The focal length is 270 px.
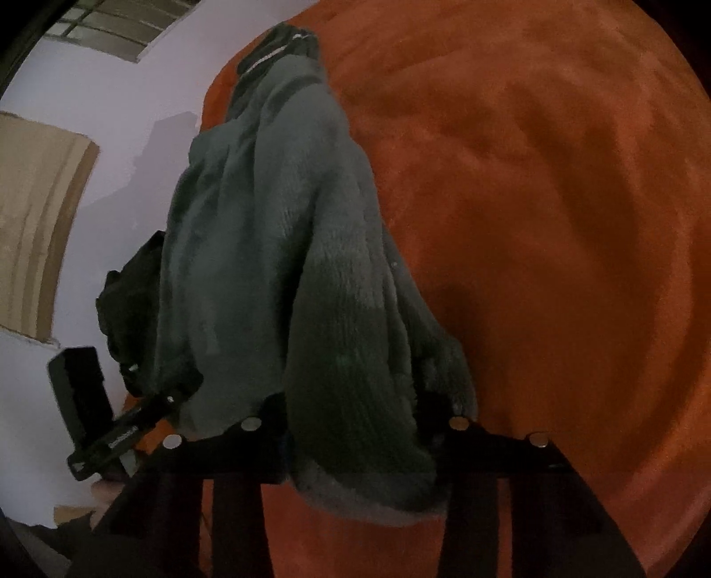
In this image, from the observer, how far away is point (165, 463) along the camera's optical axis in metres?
0.059

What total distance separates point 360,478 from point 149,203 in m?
0.982

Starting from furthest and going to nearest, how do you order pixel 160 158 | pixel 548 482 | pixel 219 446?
pixel 160 158 > pixel 219 446 > pixel 548 482

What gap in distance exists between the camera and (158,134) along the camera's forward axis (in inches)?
23.61

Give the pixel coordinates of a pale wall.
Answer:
(133, 111)

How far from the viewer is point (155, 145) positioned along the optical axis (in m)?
0.609

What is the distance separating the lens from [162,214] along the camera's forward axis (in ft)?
2.333

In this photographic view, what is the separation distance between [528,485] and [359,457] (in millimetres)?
59

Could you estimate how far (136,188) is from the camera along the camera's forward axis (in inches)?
24.36

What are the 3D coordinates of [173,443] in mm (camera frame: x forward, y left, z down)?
(68, 62, 48)

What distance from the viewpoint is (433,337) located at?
0.373 ft

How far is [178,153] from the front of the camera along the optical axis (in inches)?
26.56

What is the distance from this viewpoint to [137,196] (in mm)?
631

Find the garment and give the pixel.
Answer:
(276,222)

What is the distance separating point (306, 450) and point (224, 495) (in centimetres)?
4.2

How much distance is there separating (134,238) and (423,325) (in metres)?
0.970

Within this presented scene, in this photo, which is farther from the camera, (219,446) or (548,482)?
(219,446)

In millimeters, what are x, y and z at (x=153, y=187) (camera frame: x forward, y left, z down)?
(659, 675, -376)

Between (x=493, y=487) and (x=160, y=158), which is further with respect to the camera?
(x=160, y=158)
